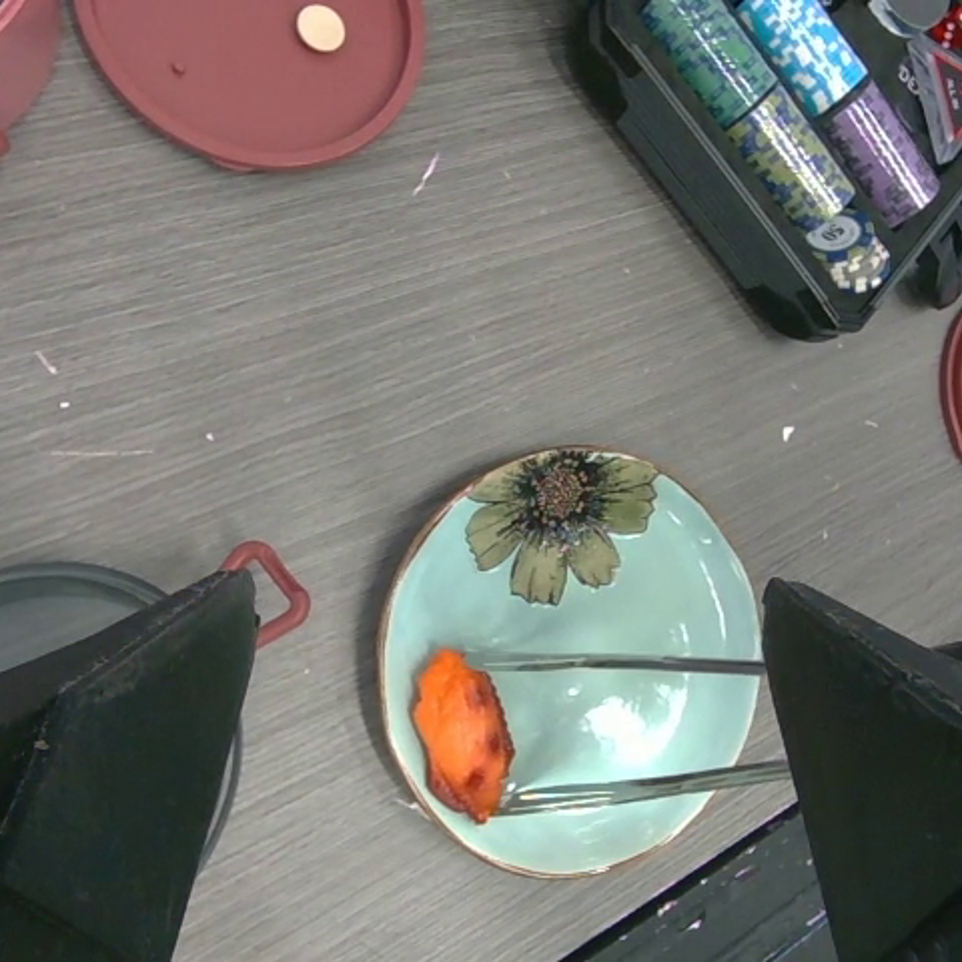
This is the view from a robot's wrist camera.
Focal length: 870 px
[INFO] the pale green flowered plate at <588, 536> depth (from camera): 16.6 inches
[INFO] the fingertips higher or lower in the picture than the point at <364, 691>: higher
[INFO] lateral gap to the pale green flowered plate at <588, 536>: 1.4 inches right
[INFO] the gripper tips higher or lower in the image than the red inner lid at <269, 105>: lower
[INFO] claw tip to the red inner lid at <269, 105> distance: 12.2 inches
